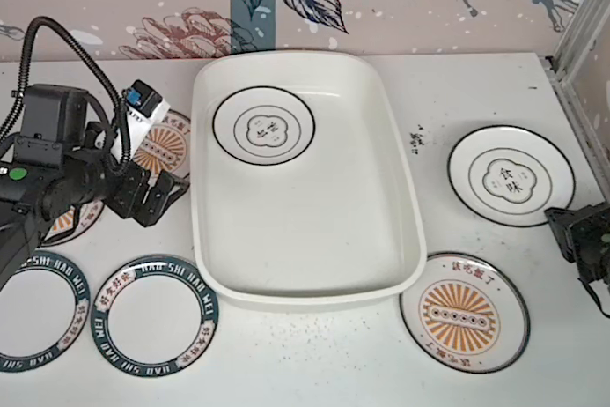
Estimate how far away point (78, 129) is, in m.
0.658
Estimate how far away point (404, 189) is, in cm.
95.8
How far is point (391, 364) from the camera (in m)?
0.875
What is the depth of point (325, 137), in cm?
110.9
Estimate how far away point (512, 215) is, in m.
0.931
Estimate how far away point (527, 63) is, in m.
1.233
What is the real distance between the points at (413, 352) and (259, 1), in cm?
64.8
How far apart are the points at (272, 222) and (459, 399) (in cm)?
35.3
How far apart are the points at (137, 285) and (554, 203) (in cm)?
62.2
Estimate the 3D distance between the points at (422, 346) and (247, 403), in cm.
25.0
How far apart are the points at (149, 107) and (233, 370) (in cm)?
39.8
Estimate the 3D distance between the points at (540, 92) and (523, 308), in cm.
46.8
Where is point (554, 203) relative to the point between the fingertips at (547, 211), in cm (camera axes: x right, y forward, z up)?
1.3, 0.7, 1.2
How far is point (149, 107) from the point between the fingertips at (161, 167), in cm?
13.7
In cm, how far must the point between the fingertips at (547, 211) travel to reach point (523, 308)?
14.3
